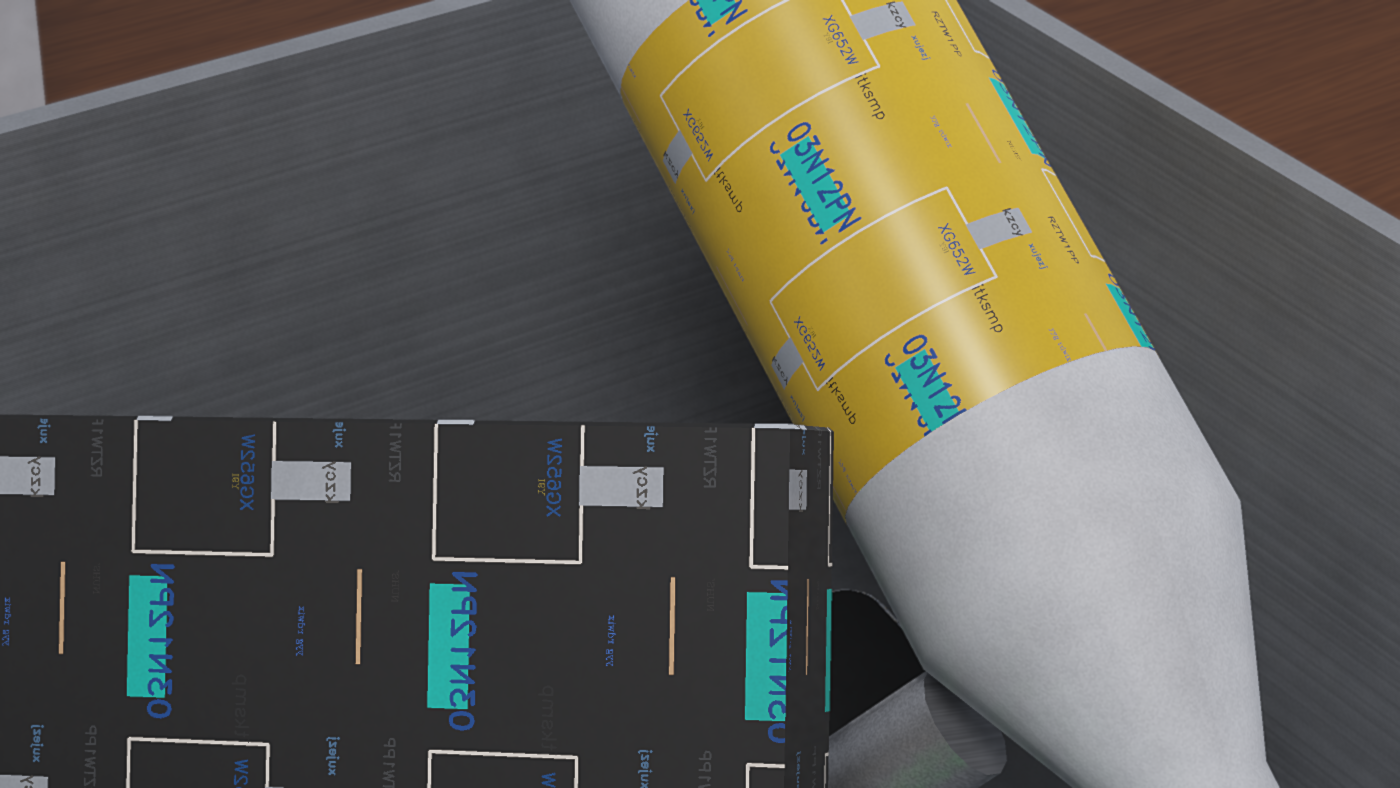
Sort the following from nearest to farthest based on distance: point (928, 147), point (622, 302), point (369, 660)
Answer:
point (369, 660) → point (928, 147) → point (622, 302)

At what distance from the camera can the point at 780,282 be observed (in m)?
0.732

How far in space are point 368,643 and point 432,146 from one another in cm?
23.2

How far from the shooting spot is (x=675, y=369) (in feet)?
3.158

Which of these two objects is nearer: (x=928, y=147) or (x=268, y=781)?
(x=268, y=781)

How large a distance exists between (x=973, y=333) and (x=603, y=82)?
0.217 meters

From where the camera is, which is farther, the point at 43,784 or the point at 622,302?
the point at 622,302

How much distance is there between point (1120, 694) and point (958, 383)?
0.234ft

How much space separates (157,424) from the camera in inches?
27.16

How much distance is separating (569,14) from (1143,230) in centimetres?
15.8

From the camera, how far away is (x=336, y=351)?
0.891 m

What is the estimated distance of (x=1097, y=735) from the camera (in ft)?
2.316

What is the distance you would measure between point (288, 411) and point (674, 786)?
0.868 feet

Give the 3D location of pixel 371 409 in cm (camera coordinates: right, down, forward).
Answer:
(-8.6, 0.4, 90.7)

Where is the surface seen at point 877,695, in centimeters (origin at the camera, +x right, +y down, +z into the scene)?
(4.6, 7.7, 88.8)

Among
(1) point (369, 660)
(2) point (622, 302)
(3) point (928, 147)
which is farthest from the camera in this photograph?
(2) point (622, 302)

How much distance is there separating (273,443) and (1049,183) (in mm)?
178

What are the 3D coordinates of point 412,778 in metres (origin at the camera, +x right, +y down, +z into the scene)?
(-0.056, 0.075, 0.672)

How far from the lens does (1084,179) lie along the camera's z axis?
85.9cm

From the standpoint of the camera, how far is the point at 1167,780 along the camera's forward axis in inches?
27.73

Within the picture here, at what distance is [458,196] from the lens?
89.1 centimetres

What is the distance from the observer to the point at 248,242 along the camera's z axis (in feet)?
2.820
